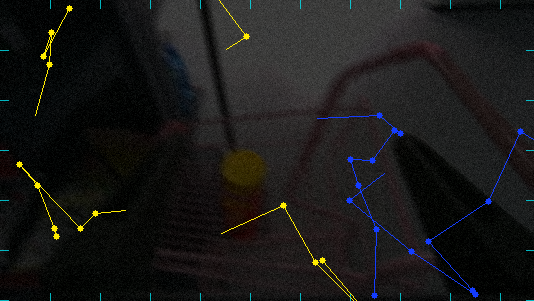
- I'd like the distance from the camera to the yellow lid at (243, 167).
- 41.4 cm.
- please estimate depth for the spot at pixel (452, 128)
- 151.5 cm.
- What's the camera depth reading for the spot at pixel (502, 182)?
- 130.0 cm.
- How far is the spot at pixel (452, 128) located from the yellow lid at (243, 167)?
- 153.8 cm.
